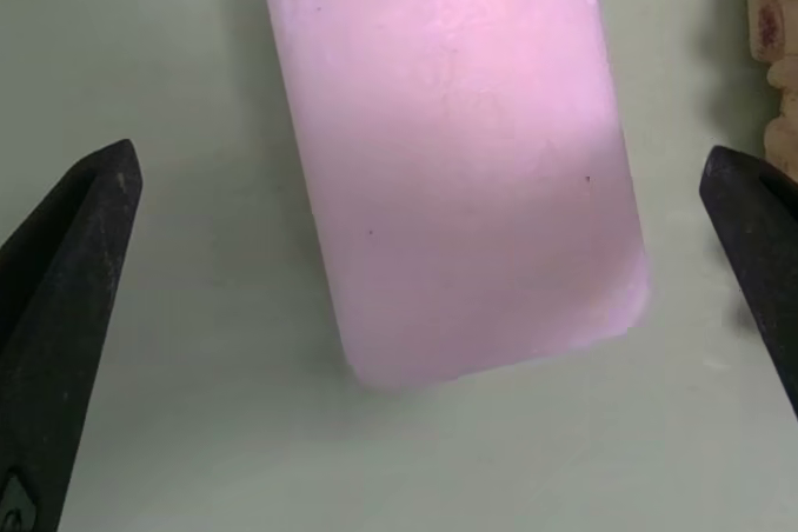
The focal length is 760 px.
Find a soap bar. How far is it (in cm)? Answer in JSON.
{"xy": [434, 5], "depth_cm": 13.5}
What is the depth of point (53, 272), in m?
0.089
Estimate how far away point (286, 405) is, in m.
0.167
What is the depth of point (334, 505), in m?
0.169
